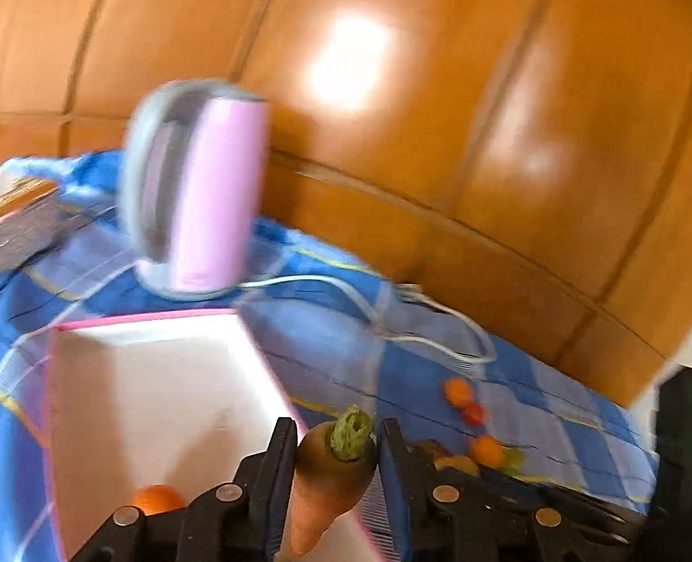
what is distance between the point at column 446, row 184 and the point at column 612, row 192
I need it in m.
That's roughly 0.331 meters.

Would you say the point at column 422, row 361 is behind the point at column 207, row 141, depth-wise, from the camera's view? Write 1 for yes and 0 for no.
1

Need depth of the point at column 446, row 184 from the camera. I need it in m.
Roughly 0.518 meters from the viewpoint.

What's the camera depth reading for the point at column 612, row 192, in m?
0.478 meters from the camera.

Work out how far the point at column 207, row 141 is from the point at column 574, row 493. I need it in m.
Best guess: 0.407 meters.

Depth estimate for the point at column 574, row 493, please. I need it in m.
Looks like 0.146 meters.

